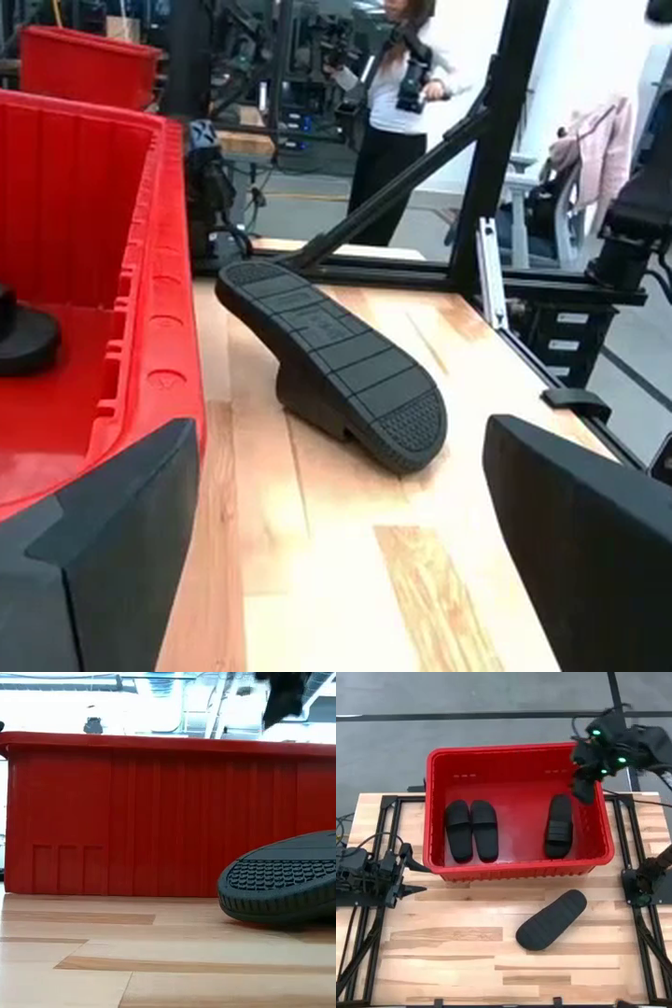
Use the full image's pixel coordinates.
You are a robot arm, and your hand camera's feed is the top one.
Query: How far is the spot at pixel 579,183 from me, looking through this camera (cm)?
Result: about 224.7 centimeters
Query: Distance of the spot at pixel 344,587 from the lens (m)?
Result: about 0.356 meters
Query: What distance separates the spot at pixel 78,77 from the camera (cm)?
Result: about 213.9 centimeters
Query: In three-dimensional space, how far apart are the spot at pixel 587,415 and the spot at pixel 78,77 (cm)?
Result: about 219.0 centimeters
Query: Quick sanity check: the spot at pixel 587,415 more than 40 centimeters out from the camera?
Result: yes
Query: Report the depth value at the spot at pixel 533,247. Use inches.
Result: about 93.4 inches
